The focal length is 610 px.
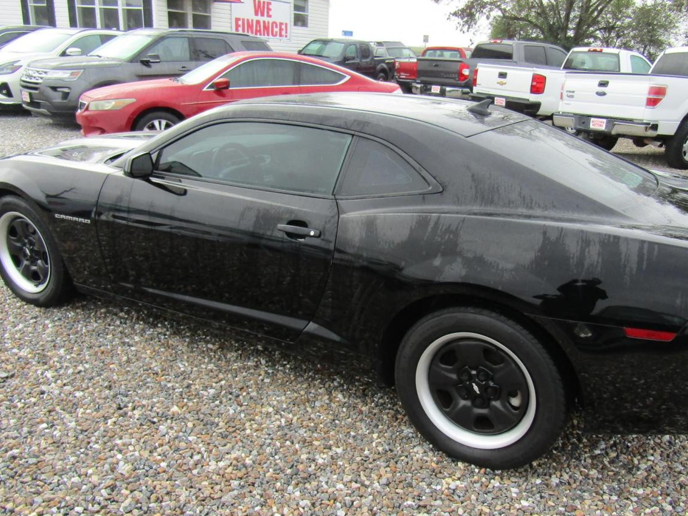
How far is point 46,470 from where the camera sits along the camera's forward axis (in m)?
2.58

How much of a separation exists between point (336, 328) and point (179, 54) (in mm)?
9315

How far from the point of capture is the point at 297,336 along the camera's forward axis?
9.65 ft

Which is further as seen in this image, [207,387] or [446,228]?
[207,387]

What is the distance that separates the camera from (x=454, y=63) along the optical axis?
44.0ft

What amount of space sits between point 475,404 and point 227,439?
1126 millimetres

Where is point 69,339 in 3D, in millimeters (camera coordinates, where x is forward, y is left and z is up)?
(3629, 1598, -476)

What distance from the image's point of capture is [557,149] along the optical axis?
2.85 m

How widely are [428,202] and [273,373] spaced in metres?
1.34

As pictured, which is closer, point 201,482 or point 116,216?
point 201,482

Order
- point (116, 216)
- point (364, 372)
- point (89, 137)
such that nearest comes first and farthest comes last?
point (364, 372)
point (116, 216)
point (89, 137)

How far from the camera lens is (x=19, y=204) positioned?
3.82 meters

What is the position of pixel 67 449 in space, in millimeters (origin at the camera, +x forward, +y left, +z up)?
(2702, 1201, -835)

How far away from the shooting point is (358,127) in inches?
112

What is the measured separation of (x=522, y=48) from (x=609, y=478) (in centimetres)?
1136

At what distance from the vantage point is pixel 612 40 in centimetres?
2896

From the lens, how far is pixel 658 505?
2364 millimetres

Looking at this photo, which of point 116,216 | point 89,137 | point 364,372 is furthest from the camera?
point 89,137

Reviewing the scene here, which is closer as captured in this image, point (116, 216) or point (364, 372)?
point (364, 372)

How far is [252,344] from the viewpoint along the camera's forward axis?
3.58 meters

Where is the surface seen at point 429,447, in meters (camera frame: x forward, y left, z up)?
(2.72, -0.39, -0.86)

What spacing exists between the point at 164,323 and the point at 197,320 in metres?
0.63

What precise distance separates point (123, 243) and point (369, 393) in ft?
5.19
